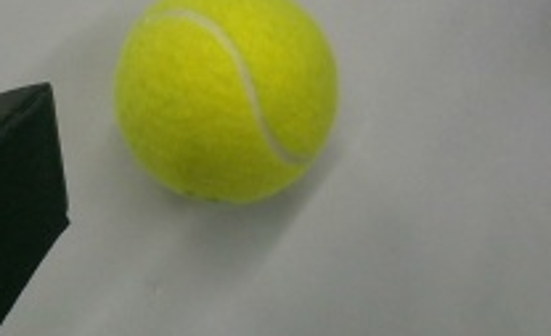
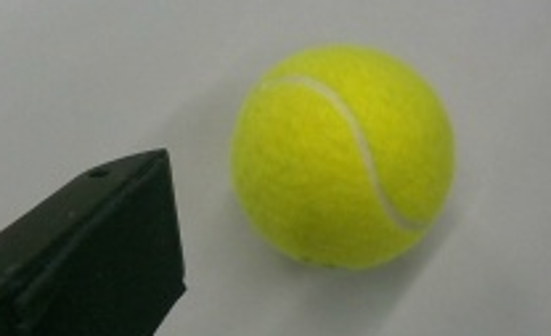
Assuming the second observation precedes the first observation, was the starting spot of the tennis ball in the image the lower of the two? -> yes
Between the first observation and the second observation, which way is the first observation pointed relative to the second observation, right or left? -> right
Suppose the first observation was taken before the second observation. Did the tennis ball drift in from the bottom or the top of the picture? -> the top
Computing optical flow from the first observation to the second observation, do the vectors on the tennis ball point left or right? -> right
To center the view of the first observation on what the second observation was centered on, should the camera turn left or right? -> left
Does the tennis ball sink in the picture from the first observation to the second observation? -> yes
